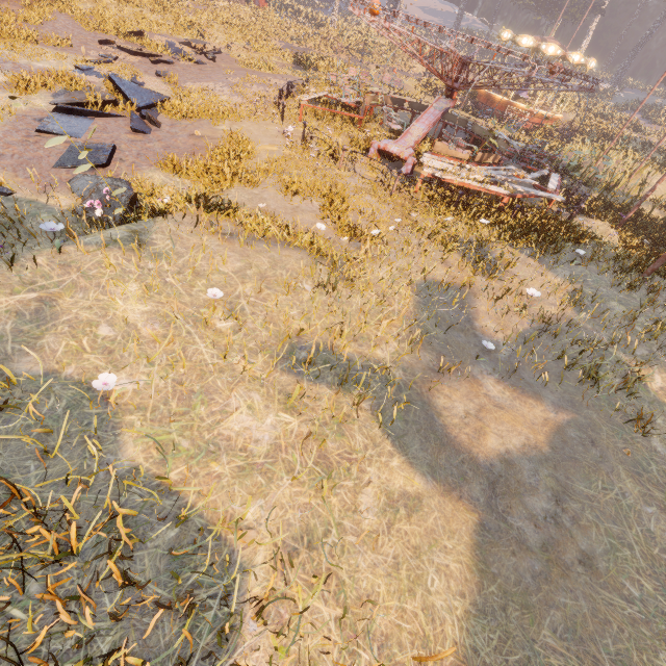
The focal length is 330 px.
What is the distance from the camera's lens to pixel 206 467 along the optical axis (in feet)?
10.6

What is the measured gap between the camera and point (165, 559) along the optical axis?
2676 millimetres

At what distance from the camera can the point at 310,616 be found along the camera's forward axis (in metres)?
2.67

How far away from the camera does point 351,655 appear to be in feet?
8.43

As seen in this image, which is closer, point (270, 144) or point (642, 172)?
point (270, 144)

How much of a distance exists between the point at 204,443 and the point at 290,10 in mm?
69476

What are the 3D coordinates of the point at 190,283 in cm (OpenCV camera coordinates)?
(-211, -73, 494)

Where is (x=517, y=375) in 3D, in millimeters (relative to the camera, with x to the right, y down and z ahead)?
(3283, 749, 5918)

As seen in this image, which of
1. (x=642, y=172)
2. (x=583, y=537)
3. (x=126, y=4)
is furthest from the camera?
(x=126, y=4)

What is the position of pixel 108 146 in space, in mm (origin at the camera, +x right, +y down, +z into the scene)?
(-6040, -5031, 8969)

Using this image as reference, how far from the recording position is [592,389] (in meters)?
5.93

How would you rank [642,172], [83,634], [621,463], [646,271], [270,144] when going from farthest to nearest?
[642,172], [270,144], [646,271], [621,463], [83,634]

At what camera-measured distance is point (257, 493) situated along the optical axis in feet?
10.5

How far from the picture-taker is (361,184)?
419 inches

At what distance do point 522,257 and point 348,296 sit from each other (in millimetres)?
5774

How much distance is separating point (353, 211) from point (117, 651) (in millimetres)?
9245

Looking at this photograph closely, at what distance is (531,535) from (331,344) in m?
3.35

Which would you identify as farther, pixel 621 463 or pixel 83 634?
pixel 621 463

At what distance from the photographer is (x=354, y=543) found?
314 cm

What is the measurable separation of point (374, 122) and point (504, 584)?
61.3 feet

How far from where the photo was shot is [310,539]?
3.06 metres

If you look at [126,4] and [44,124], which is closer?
[44,124]

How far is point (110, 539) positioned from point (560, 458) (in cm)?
531
